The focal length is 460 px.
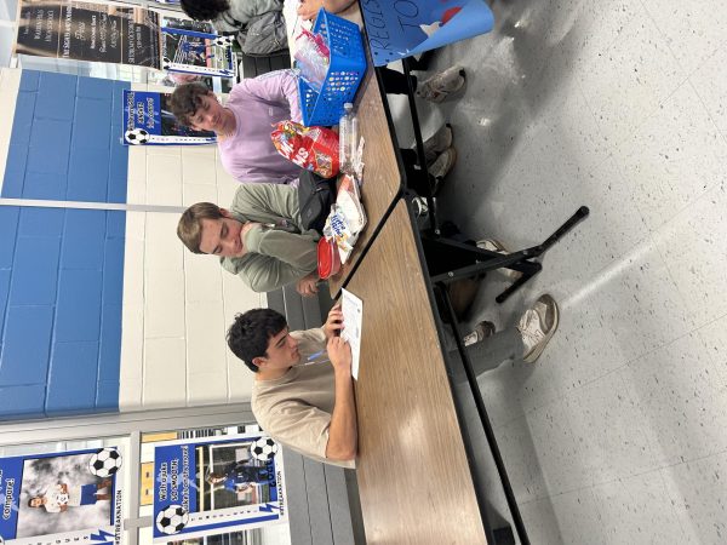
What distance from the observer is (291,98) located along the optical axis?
226 cm

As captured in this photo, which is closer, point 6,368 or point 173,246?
point 6,368

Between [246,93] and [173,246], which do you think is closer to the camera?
[246,93]

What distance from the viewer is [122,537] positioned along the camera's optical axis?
221 centimetres

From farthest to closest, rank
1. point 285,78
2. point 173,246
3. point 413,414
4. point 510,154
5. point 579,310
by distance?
point 173,246
point 285,78
point 510,154
point 579,310
point 413,414

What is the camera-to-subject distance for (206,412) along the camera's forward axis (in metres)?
2.60

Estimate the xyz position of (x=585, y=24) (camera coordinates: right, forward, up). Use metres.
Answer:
(0.82, 1.70, 0.92)

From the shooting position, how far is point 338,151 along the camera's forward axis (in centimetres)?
178

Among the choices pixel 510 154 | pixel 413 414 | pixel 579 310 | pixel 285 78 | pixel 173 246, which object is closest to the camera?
pixel 413 414

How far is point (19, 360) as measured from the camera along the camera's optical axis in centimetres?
240

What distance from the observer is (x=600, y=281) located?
1614mm

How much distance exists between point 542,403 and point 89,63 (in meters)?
3.85

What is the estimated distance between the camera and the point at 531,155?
75.7 inches

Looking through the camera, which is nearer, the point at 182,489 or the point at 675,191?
the point at 675,191

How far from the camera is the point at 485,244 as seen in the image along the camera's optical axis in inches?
79.4

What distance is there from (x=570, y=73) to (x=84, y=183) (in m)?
2.89

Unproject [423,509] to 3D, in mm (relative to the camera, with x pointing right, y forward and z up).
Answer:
(166, 1263, -654)

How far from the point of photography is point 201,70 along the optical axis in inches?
151

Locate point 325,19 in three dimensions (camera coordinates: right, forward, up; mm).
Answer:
(-134, 1605, 887)

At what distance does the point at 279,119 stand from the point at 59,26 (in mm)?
2304

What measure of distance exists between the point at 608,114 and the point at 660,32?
10.7 inches

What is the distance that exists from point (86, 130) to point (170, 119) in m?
0.55

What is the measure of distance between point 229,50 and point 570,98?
10.6 feet
